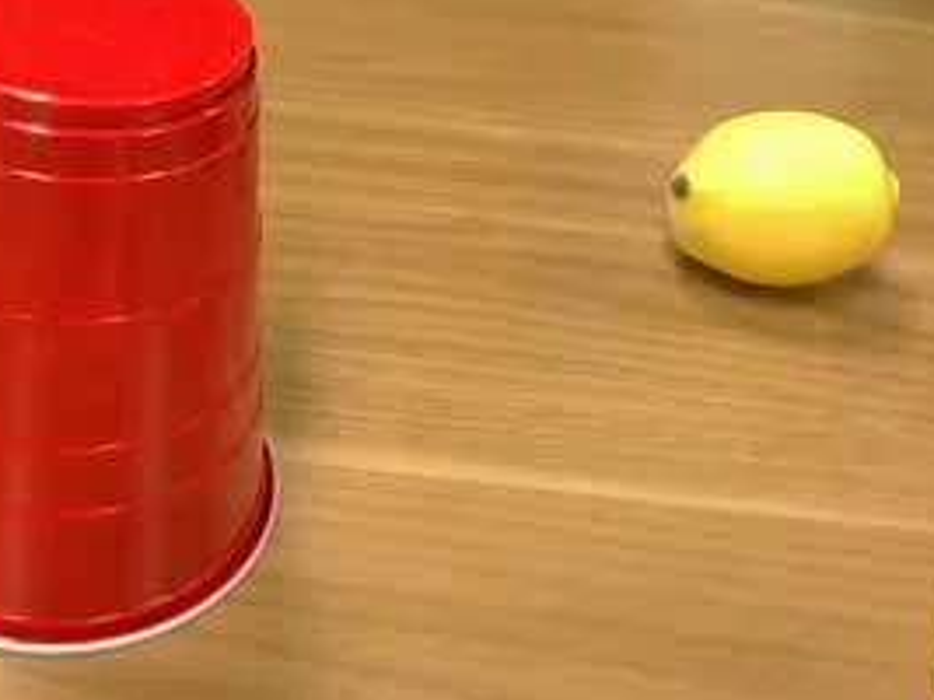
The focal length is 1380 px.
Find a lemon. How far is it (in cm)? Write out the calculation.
Position in the image: (785, 194)
Edges: (673, 199), (897, 199)
Size in pixels = 897 - 673 = 224 px
Actual size ~ 6.1 cm
Depth = focal length * actual size / size in pixels = 1380 * 6.1 / 224 = 37.6 cm
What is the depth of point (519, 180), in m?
0.426
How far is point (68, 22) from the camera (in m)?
0.238
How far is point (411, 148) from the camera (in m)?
0.434
